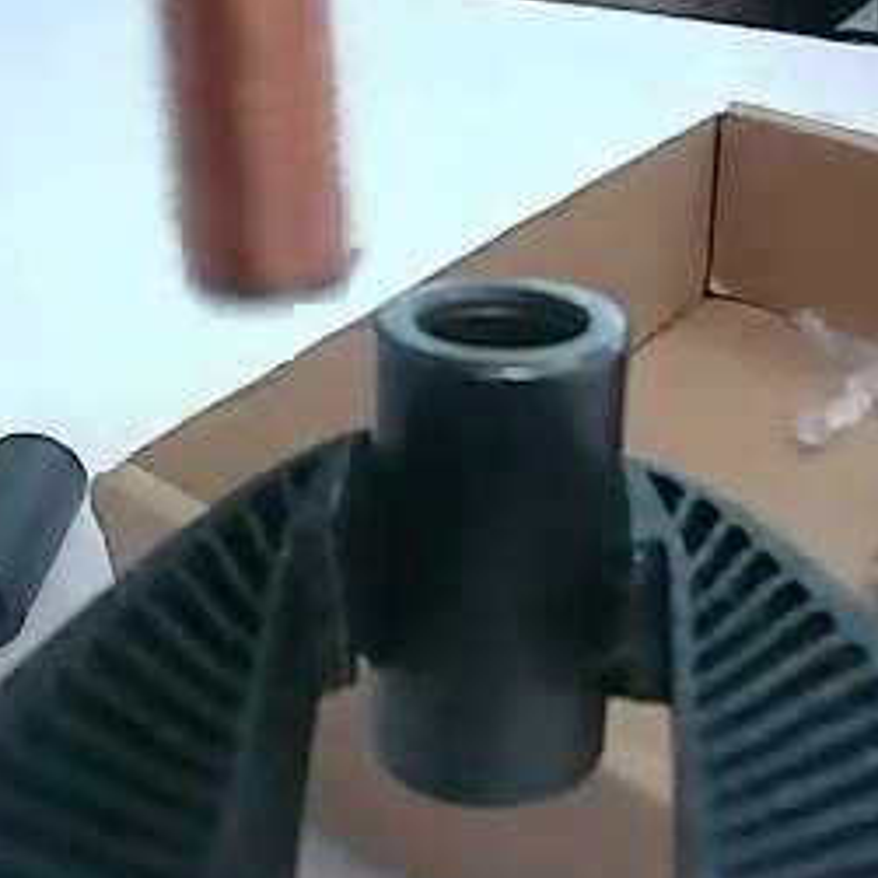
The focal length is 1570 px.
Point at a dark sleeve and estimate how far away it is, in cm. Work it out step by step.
Pixel: (501, 407)
Edges: (494, 281), (494, 806)
Size in the image = 806 - 281 = 525 px
Actual size ≈ 4.3 cm
Distance from the camera = focal length × actual size / size in the image = 1570 × 4.3 / 525 = 12.9 cm
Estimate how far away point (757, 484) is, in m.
0.268
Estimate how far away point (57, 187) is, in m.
0.408
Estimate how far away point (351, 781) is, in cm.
19.4
